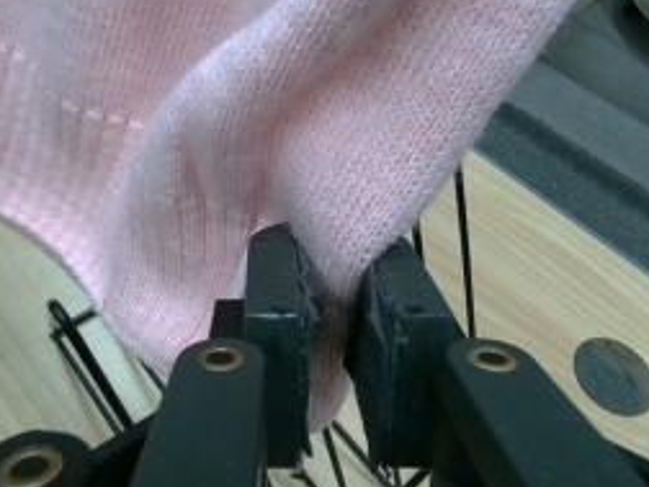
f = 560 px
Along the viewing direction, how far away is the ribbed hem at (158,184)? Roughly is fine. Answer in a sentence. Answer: The ribbed hem at (158,184) has a depth from the camera of 122mm.
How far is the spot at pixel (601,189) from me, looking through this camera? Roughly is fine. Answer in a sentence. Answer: The camera is separated from the spot at pixel (601,189) by 1270mm.
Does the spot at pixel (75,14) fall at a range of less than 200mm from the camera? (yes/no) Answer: yes
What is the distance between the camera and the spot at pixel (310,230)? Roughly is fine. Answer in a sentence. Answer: Judging by eye, the spot at pixel (310,230) is 99mm from the camera.
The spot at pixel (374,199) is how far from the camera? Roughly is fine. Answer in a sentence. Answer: The distance between the lens and the spot at pixel (374,199) is 93mm.
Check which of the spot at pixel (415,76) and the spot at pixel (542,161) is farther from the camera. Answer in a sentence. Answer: In this photo, of the spot at pixel (415,76) and the spot at pixel (542,161), the more distant one is the spot at pixel (542,161).
